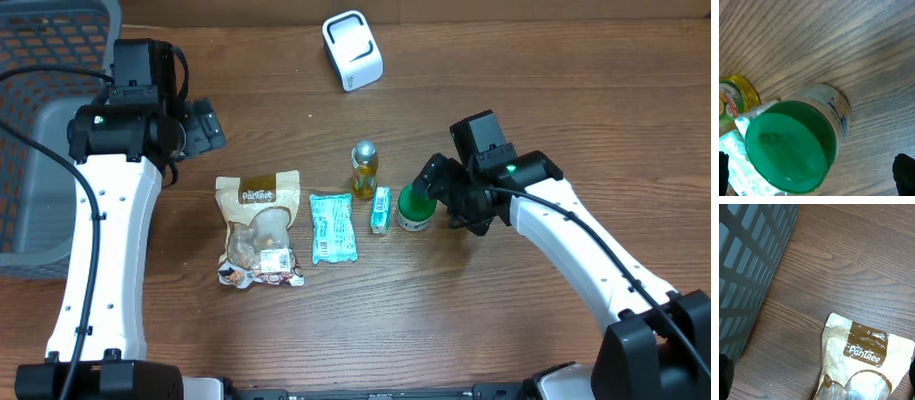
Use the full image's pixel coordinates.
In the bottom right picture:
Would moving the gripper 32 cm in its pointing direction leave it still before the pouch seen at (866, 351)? Nope
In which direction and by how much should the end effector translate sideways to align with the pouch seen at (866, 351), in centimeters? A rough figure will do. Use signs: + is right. +9
